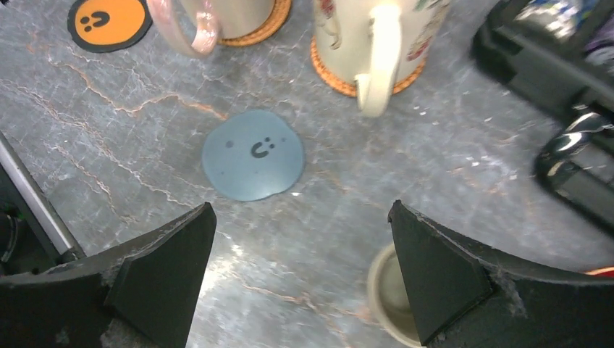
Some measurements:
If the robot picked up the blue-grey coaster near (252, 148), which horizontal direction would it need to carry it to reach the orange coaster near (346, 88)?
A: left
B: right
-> B
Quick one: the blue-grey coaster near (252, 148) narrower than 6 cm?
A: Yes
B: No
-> B
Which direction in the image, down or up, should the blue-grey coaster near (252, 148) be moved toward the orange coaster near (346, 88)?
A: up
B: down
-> A
